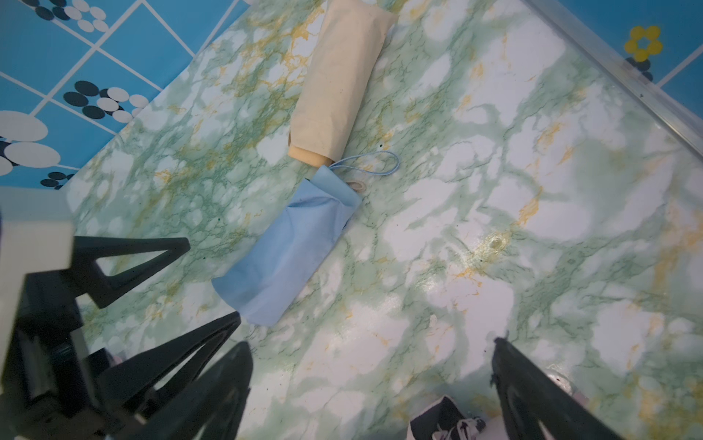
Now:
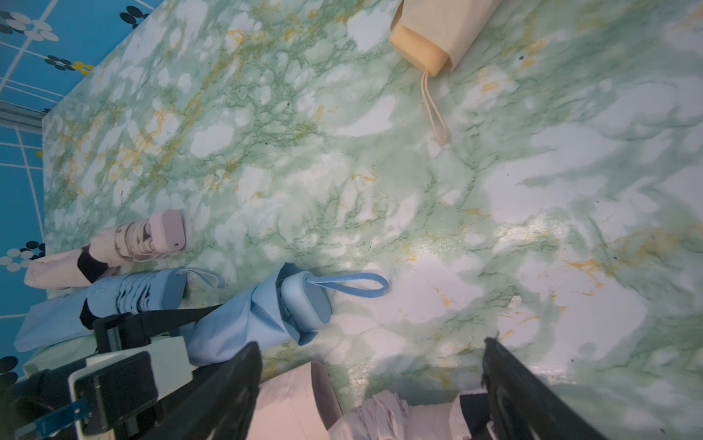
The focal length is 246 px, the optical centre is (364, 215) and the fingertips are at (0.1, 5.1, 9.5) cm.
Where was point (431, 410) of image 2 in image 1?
out of view
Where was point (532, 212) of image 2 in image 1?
[421, 246]
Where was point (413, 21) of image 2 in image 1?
[299, 142]
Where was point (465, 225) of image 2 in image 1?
[381, 272]
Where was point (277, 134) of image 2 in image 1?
[213, 246]
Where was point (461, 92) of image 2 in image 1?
[349, 177]
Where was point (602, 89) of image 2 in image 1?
[433, 153]
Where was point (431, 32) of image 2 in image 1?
[313, 146]
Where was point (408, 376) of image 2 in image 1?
[374, 428]
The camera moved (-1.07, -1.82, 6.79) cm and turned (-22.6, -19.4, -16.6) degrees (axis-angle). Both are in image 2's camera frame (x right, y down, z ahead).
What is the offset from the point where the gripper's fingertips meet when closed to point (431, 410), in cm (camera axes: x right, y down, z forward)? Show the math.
Same point in image 1: out of view, so can't triangulate
Depth by eye ~ 17.6 cm
Right of the camera ~ 4.8 cm
Down from the camera ~ 13.1 cm
Offset = (right, down, depth) - fingertips = (4.8, 13.1, 17.6) - (0.1, 5.1, 9.5) = (4.7, 8.0, 8.1) cm
Between the fingers? no
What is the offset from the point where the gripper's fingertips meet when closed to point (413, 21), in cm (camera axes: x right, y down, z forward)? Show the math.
Same point in image 1: (299, 142)
Lens distortion: small, but non-square pixels can throw off triangulation
Depth by eye ~ 19.0 cm
Right of the camera ~ 3.7 cm
Down from the camera ~ -14.0 cm
Offset = (right, down, depth) - fingertips = (3.7, -14.0, 19.0) - (0.1, 5.1, 9.5) = (3.6, -19.1, 9.5) cm
Between the fingers? no
